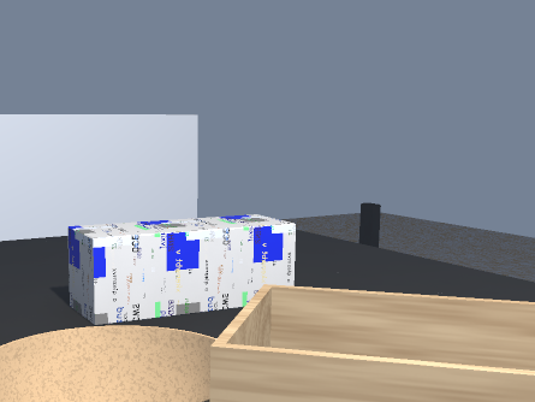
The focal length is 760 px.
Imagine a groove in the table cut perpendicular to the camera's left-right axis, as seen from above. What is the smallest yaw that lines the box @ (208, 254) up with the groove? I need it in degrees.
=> 58 degrees.
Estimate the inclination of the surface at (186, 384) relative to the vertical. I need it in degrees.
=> 13 degrees.
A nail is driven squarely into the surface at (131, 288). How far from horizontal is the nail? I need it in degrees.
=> 0 degrees.
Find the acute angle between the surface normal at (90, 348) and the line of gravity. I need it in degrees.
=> 83 degrees.
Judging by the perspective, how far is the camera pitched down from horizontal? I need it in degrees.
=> 7 degrees.
